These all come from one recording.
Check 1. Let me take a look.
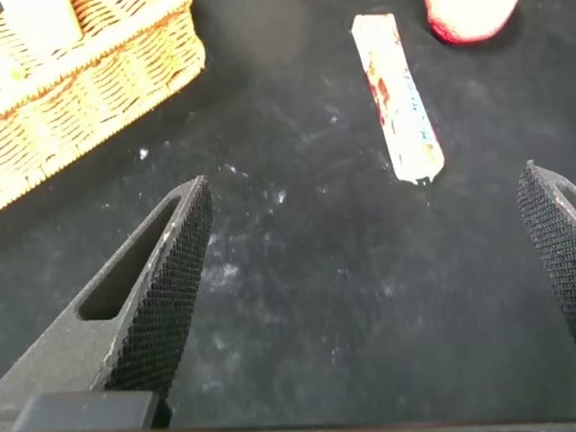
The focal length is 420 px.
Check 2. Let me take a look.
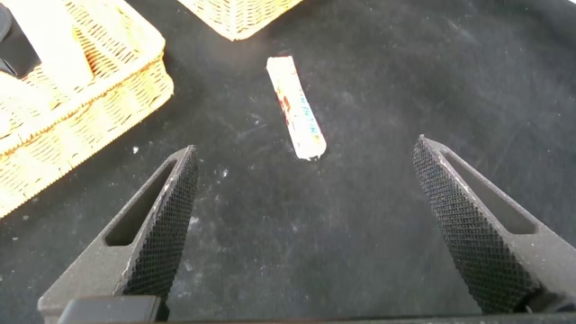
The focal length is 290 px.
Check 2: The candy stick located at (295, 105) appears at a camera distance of 0.314 m.
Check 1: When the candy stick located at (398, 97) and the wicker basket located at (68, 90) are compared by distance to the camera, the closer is the wicker basket.
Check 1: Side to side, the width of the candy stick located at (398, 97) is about 0.028 m.
